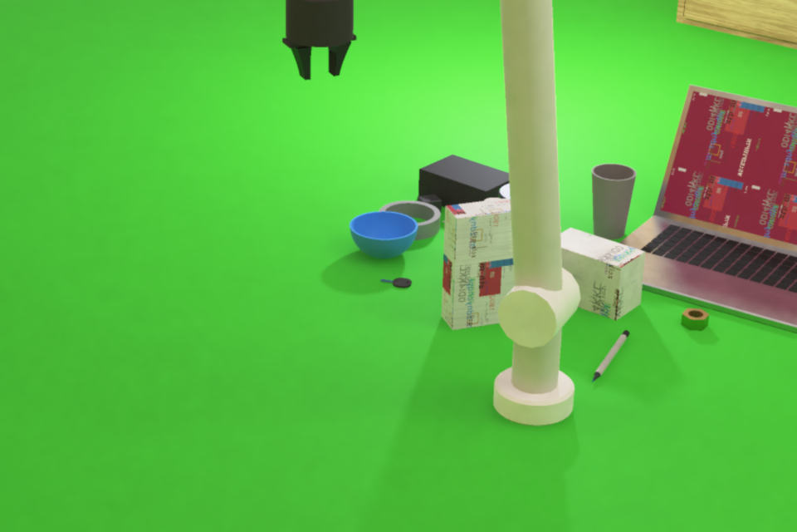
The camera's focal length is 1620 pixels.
Find the depth of the box at pixel (603,273).
a: 2 ft
b: 7 ft
c: 4 ft
d: 13 ft
Answer: b
In this photo, does pixel (276,398) lie less than 13 ft from the point the shot was taken from?
a: Yes
b: No
Answer: a
Which of pixel (309,403) and the bowl at pixel (383,233) is the camera farther from?
a: the bowl at pixel (383,233)
b: pixel (309,403)
Answer: a
Which is closer to the camera if you compare pixel (762,96) and the key at pixel (398,283)?
a: the key at pixel (398,283)
b: pixel (762,96)
Answer: a
